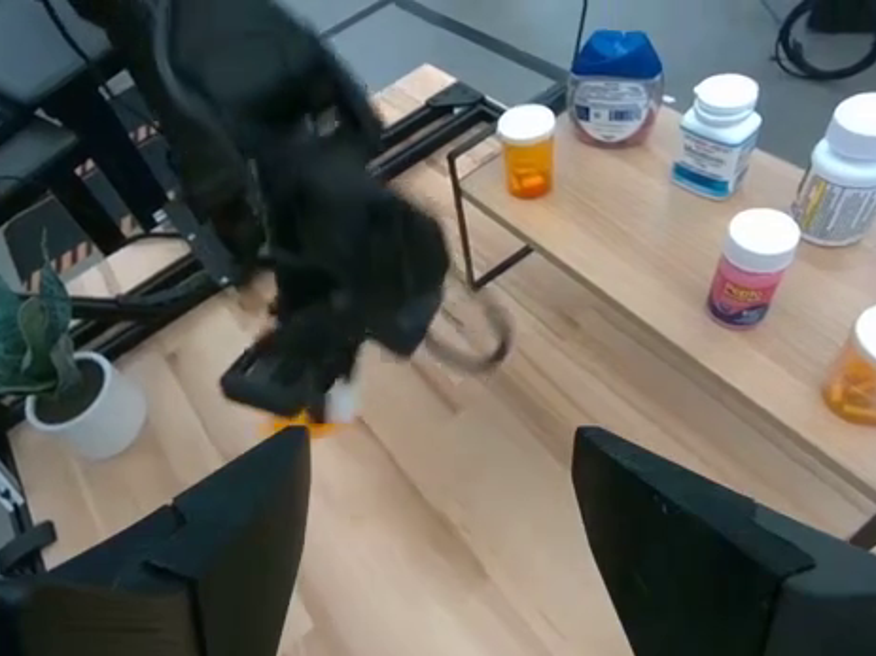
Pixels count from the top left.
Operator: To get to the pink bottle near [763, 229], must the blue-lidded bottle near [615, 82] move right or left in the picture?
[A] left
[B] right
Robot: B
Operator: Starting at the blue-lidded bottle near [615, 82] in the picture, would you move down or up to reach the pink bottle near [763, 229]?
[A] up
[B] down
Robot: B
